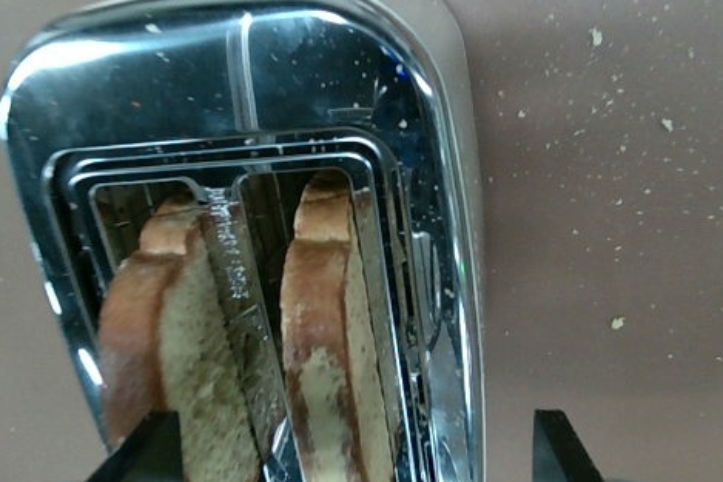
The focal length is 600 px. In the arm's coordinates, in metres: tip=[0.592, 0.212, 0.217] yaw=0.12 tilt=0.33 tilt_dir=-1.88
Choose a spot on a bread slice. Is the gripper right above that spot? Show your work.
Bread slice: pixel (167, 359)
Where the gripper would land: (359, 422)
Error right in the image ≈ -0.053 m
Error up in the image ≈ 0.018 m
Image right, in the arm's axes = (cos(yaw), sin(yaw)) = (cos(0.12), sin(0.12)) = (0.993, 0.120)
Image up, in the arm's axes = (-sin(yaw), cos(yaw)) = (-0.120, 0.993)
Move = error right × image right + error up × image up = -0.053 × (0.993, 0.120) + 0.018 × (-0.120, 0.993) = (-0.055, 0.012) m
Goal = tip + move = (0.592, 0.212) + (-0.055, 0.012) = (0.537, 0.224) m
Distance to move = √((-0.055)² + 0.012²) = 0.056 m
Lined up (within 0.02 m)? 0.056 ≥ 0.02, so no
